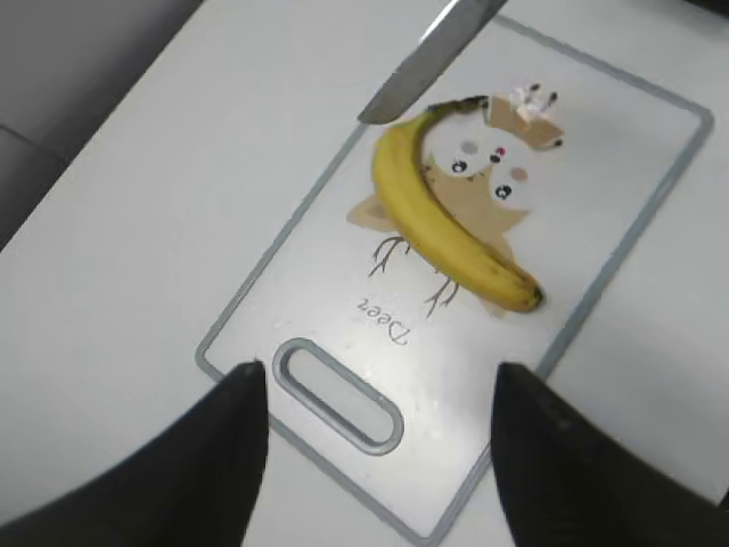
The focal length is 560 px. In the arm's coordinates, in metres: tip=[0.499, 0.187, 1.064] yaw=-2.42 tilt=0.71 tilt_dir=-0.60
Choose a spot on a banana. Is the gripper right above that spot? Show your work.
Banana: at (472, 262)
Spot straight below the gripper: (456, 431)
Gap right in the image ≈ 0.018 m
Gap up in the image ≈ 0.108 m
Image right, in the arm's axes = (cos(yaw), sin(yaw)) = (cos(-2.42), sin(-2.42)) = (-0.751, -0.661)
Image up, in the arm's axes = (-sin(yaw), cos(yaw)) = (0.661, -0.751)
Move = gap right × image right + gap up × image up = 0.018 × (-0.751, -0.661) + 0.108 × (0.661, -0.751) = (0.058, -0.093) m
Goal = tip + move = (0.499, 0.187) + (0.058, -0.093) = (0.557, 0.094) m
Length of the move = √(0.058² + (-0.093)²) = 0.110 m
Lined up (within 0.02 m)? 0.110 ≥ 0.02, so no
